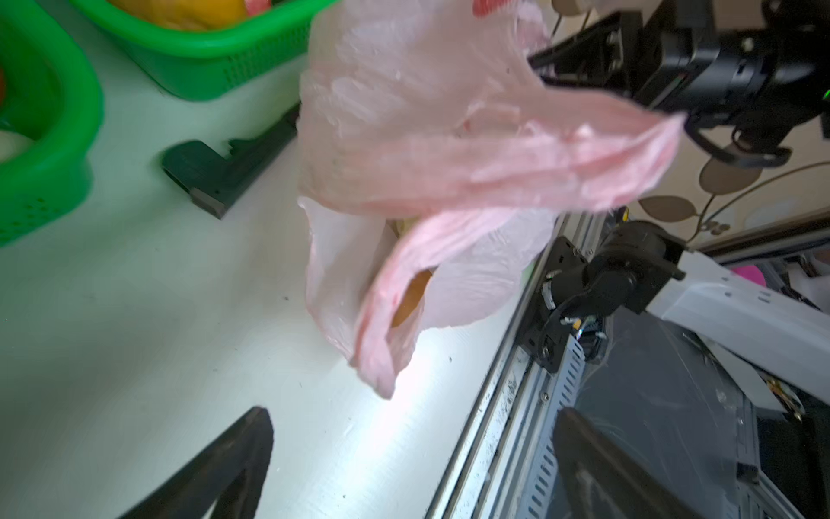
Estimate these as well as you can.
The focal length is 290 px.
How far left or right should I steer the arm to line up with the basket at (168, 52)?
Roughly 0.165m left.
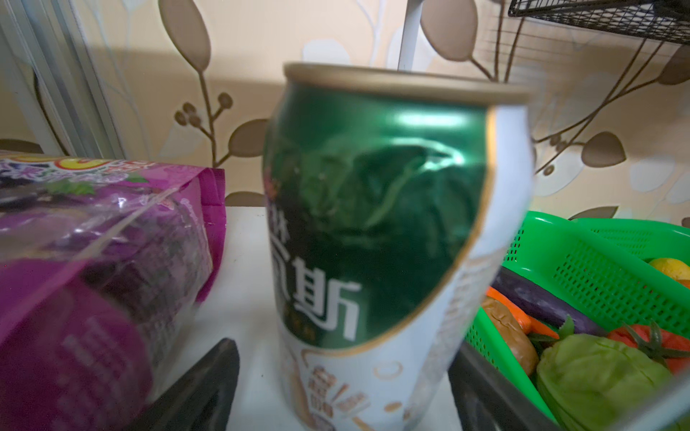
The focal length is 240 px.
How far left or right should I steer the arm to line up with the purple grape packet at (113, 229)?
Roughly 0.076m left.
